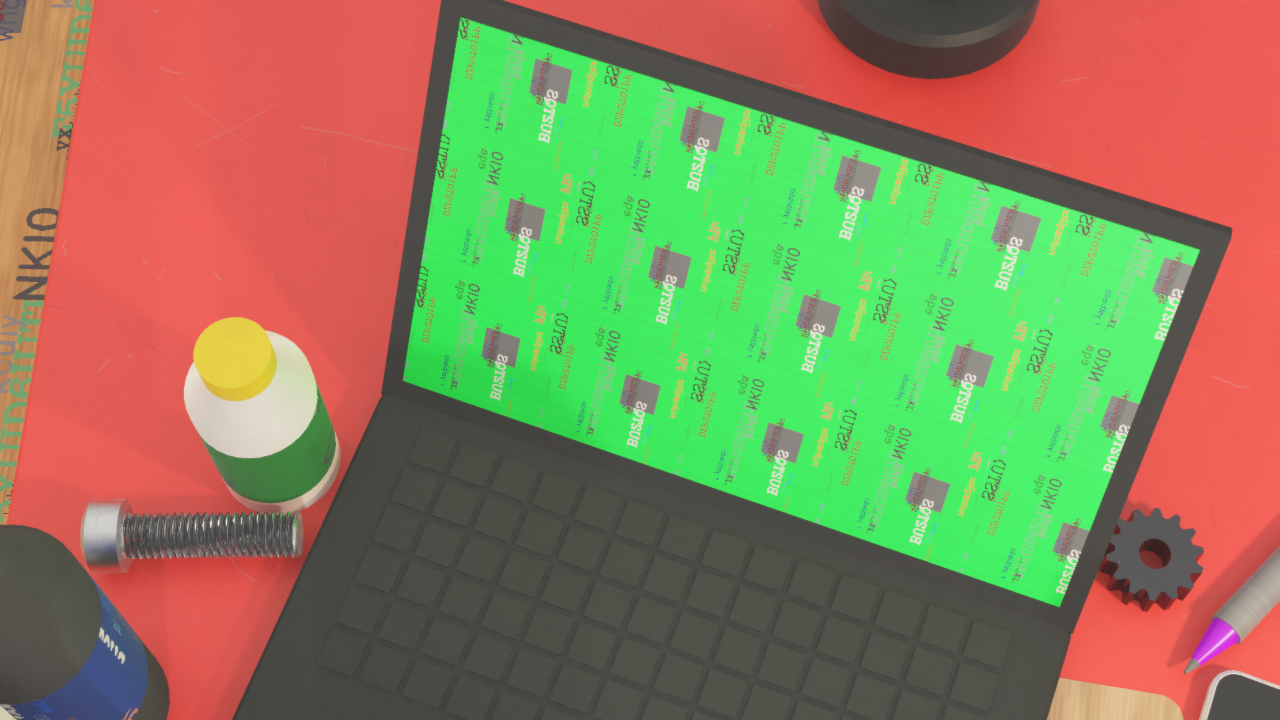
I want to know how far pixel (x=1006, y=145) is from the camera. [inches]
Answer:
38.0
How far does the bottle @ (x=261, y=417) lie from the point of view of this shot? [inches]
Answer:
32.1
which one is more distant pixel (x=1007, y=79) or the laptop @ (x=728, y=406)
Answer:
pixel (x=1007, y=79)
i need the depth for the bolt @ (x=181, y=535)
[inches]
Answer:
34.1
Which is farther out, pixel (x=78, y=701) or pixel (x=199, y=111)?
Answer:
pixel (x=199, y=111)
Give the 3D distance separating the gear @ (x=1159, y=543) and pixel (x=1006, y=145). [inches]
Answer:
8.1
